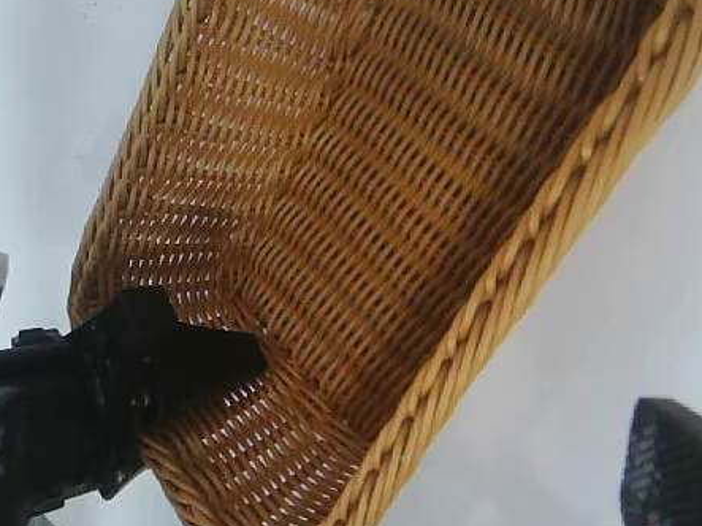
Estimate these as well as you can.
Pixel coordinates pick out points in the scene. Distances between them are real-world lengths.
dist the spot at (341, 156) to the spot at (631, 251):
14 cm
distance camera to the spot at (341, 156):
38 cm
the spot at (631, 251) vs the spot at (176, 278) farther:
The spot at (176, 278)
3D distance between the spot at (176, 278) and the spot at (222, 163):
6 cm
